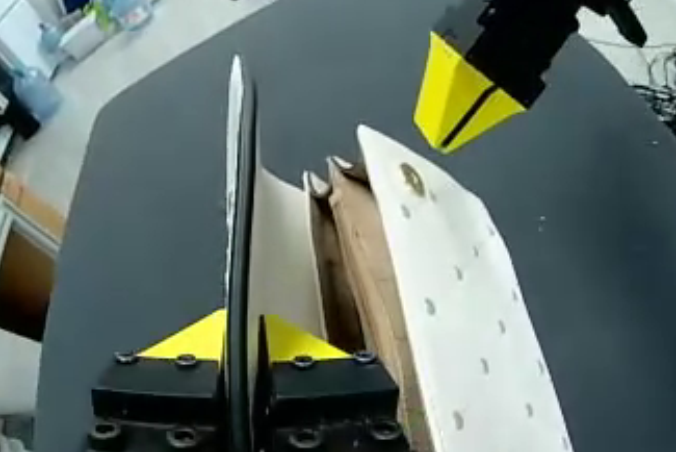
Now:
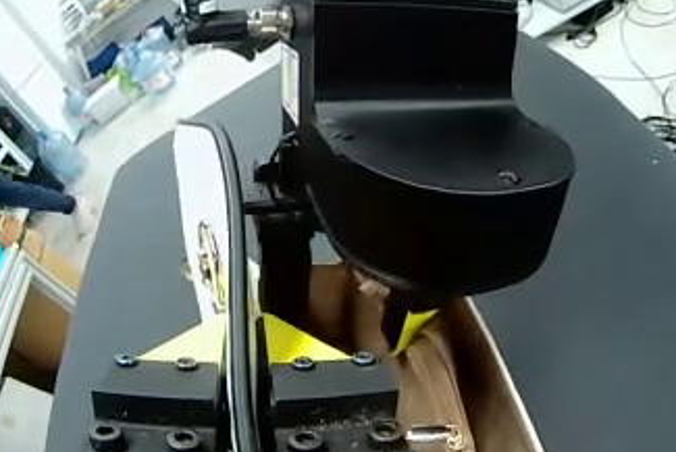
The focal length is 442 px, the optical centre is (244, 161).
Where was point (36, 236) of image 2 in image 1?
[14, 178]
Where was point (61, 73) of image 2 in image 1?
[37, 10]
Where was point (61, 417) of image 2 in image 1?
[51, 373]
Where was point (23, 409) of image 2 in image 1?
[6, 357]
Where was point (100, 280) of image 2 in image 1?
[85, 227]
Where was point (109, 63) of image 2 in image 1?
out of view
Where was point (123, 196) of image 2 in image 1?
[106, 145]
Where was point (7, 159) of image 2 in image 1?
out of view
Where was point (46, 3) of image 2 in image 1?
out of view
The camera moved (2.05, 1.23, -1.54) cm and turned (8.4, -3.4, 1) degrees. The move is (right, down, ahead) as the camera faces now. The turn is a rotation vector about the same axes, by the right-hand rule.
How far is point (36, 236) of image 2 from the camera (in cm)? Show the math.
In image 1: (14, 178)
Lens distortion: too large to triangulate
Depth ≈ 114.5 cm
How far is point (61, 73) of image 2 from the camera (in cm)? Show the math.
In image 1: (37, 10)
Lens distortion: too large to triangulate
Depth ≈ 462.1 cm
